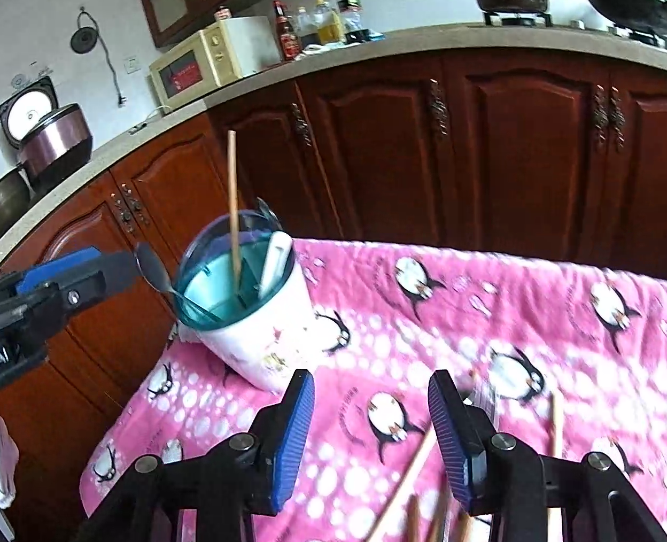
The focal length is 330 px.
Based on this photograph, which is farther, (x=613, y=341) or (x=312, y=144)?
(x=312, y=144)

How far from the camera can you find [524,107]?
602 millimetres

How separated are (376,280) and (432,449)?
0.18m

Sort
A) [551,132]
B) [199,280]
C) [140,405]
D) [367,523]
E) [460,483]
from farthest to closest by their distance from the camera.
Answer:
[551,132], [140,405], [199,280], [367,523], [460,483]

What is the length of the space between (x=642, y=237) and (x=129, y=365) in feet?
5.12

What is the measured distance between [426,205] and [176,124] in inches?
33.04

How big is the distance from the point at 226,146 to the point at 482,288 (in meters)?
1.09

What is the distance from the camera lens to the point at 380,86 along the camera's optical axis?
0.74 m

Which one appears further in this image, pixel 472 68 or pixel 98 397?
pixel 98 397

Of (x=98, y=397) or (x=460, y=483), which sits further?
(x=98, y=397)

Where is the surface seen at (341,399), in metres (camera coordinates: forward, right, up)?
(0.282, 0.006, -0.116)

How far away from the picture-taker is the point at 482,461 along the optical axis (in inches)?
2.59

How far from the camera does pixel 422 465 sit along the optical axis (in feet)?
0.70

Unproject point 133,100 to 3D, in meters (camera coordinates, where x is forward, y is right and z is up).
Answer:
(1.207, -0.968, 0.821)

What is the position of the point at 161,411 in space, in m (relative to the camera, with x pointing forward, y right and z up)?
(0.322, -0.205, -0.157)

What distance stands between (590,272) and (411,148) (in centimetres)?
67.5

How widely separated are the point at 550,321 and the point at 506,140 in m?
0.62

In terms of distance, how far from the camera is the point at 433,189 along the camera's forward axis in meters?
0.87

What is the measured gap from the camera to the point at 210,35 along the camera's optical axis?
991 mm

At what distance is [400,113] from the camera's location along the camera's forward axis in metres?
0.77

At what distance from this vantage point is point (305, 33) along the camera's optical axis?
38.61 inches

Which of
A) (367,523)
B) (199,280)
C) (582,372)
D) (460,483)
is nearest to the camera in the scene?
(460,483)

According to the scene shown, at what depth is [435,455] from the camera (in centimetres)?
21.6
